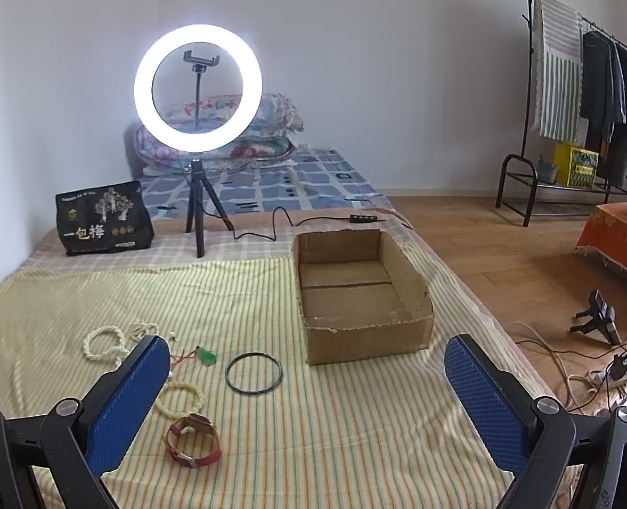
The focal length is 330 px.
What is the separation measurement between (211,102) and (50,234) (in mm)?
842

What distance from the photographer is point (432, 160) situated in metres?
1.925

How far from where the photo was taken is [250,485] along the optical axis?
0.793 feet

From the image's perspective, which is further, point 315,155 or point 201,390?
point 315,155

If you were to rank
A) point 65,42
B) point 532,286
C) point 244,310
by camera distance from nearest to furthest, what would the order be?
1. point 244,310
2. point 65,42
3. point 532,286

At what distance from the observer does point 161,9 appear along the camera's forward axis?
1.286 m

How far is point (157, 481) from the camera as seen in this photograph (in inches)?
9.07

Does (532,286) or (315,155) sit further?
(315,155)

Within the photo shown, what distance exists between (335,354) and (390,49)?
1.805m

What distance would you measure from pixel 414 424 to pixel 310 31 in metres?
1.829

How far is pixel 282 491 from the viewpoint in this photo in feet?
0.783

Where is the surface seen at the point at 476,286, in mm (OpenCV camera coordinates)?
(600, 123, 1101)

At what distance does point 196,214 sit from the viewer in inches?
25.09

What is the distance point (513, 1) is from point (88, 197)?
2595 mm

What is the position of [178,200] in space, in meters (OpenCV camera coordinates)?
(-0.419, -0.164, 0.949)

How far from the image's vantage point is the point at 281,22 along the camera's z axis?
4.738ft

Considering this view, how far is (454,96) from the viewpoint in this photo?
1733 mm

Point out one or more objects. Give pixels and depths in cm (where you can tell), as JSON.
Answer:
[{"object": "clothes rack", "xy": [529, 65]}, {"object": "black bangle", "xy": [254, 371]}, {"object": "open cardboard box", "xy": [359, 295], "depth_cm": 50.4}]
